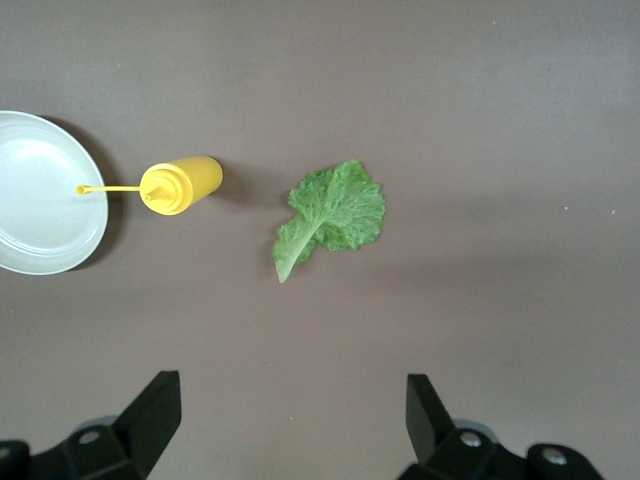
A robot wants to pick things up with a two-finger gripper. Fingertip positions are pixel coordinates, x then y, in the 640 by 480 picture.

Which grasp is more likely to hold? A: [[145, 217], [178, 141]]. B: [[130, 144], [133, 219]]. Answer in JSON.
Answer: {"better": "A", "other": "slips"}

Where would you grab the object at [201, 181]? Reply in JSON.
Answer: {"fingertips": [[157, 152], [187, 220]]}

